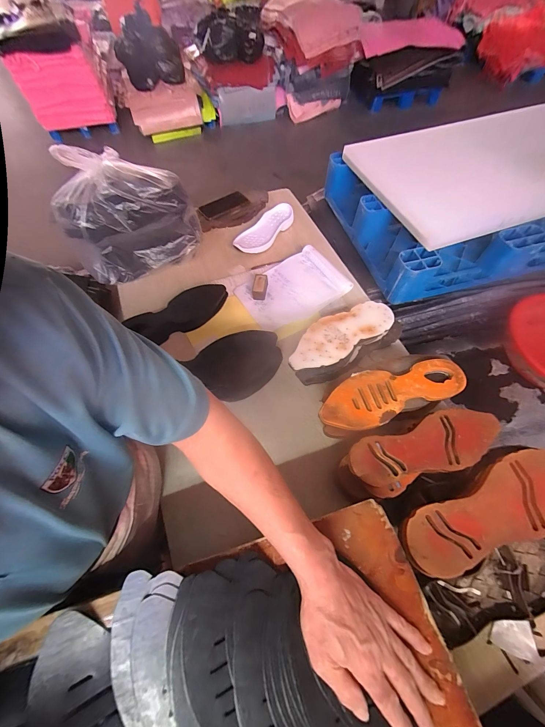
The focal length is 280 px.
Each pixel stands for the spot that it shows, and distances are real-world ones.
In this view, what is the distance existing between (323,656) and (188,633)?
14.8 centimetres

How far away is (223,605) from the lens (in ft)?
1.09

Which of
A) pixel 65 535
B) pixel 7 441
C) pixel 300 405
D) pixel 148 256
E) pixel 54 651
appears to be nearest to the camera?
pixel 7 441

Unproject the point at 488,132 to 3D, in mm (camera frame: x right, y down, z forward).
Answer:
(803, -860, 1061)

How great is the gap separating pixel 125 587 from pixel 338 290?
2.526ft

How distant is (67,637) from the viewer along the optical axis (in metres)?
0.31

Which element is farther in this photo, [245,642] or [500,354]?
[500,354]

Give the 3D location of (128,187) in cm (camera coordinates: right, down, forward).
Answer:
(-34.6, -42.2, 68.5)

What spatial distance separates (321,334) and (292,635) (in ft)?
1.61

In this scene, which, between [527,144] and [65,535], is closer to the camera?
[65,535]

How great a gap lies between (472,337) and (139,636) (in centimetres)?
126.2

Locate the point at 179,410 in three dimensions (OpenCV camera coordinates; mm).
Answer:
(-101, 51, 309)

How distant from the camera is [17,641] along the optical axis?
32.4cm

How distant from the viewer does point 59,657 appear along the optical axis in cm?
30.6

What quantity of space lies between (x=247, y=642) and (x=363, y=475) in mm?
269

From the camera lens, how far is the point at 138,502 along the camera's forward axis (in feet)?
1.49

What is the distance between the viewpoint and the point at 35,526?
233 mm

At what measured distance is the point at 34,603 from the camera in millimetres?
284

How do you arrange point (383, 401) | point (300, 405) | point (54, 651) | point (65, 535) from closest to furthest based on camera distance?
point (65, 535) < point (54, 651) < point (383, 401) < point (300, 405)

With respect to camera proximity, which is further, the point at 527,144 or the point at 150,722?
the point at 527,144

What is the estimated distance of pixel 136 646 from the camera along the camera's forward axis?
1.025ft

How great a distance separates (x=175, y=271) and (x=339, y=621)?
2.903 ft

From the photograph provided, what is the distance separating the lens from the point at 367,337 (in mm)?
632
